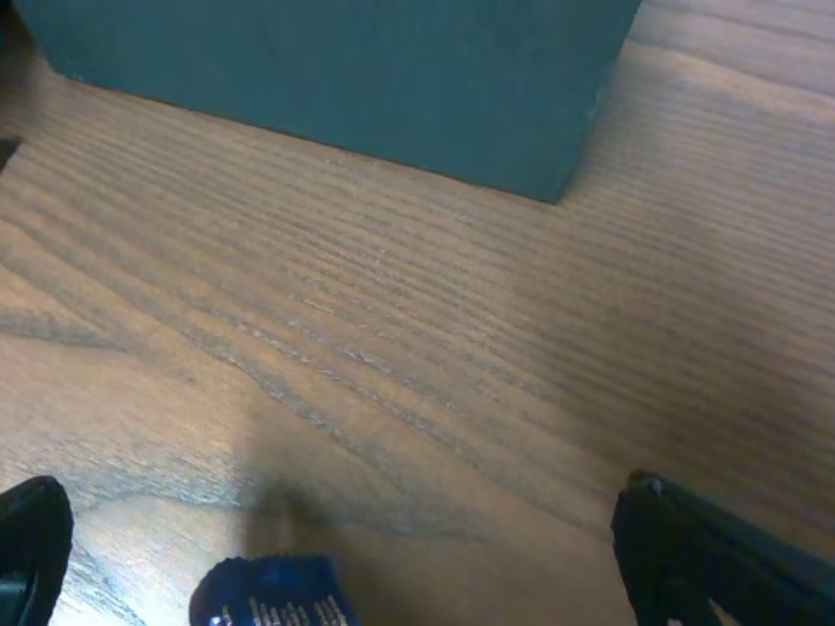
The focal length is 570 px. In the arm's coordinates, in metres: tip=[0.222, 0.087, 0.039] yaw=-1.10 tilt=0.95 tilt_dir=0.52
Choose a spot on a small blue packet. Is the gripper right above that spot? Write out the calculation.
Small blue packet: pixel (270, 590)
Where the gripper would land: (351, 553)
Gap right in the picture ≈ -0.016 m
Gap up in the picture ≈ -0.010 m
Picture right, in the arm's axes = (cos(yaw), sin(yaw)) = (cos(-1.10), sin(-1.10)) = (0.454, -0.891)
Picture up, in the arm's axes = (-sin(yaw), cos(yaw)) = (0.891, 0.454)
Move = gap right × picture right + gap up × picture up = -0.016 × (0.454, -0.891) + (-0.010) × (0.891, 0.454) = (-0.016, 0.010) m
New position = tip + move = (0.222, 0.087) + (-0.016, 0.010) = (0.206, 0.097) m
Length of the move = √((-0.016)² + 0.010²) = 0.019 m
Lined up (within 0.02 m)? 0.019 < 0.02, so yes
